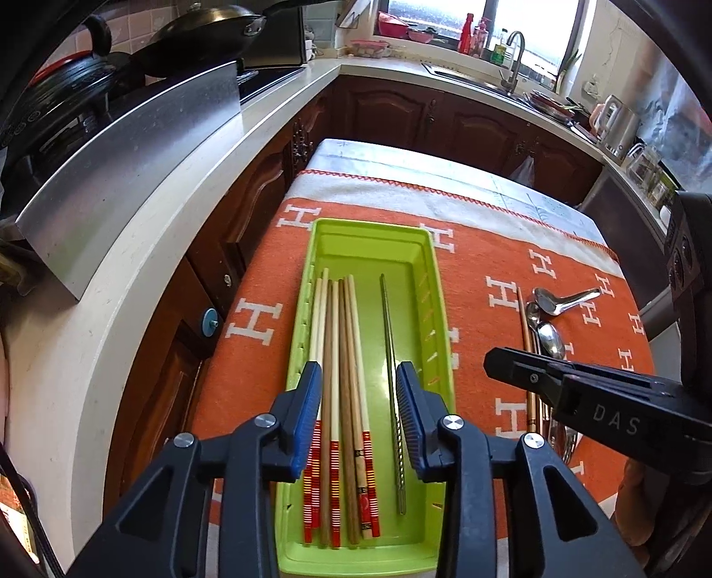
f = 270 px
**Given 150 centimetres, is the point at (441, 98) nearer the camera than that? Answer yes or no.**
yes

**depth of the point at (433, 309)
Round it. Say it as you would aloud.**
twenty-three centimetres

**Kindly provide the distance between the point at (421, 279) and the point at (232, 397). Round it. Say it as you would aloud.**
twenty-one centimetres

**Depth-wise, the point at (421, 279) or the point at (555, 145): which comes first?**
the point at (421, 279)

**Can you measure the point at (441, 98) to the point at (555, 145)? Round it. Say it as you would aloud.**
forty-eight centimetres

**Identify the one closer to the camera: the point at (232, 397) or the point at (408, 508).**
the point at (408, 508)

